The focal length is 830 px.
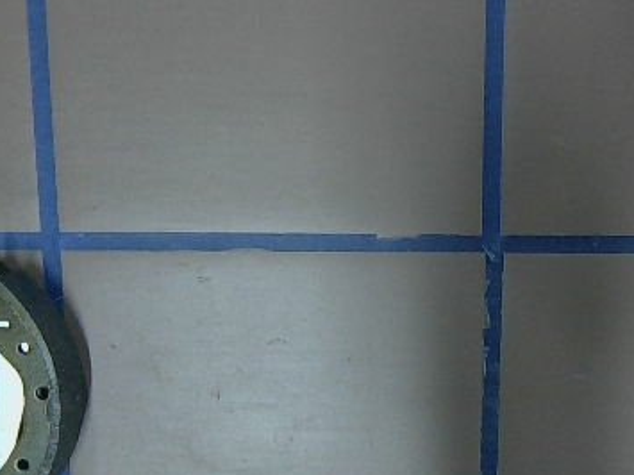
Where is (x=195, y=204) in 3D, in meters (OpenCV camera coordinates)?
(-0.065, -0.018, 0.455)

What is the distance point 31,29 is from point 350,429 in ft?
0.895

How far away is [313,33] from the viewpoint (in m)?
0.441

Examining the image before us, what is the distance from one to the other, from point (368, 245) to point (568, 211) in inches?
4.31

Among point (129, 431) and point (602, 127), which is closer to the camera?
point (602, 127)

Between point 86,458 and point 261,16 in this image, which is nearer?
point 261,16

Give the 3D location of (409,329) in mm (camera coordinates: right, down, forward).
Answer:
(51, 51, 451)

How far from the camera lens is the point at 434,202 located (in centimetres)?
44.3

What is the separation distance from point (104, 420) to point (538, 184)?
272mm

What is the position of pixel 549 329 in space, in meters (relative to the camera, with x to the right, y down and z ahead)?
(0.127, 0.050, 0.444)

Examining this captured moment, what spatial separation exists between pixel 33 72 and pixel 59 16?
3.2 centimetres

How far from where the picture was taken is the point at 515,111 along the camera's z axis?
0.435 metres

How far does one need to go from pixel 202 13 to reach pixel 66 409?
0.221 m

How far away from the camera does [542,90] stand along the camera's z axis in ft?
1.419

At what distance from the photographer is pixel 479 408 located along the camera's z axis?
0.452 meters

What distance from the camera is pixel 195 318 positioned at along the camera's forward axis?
0.461 m

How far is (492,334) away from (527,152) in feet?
0.331

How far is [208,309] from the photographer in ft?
1.510

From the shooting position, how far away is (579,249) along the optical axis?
0.439 metres

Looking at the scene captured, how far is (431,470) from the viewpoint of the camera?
458 millimetres
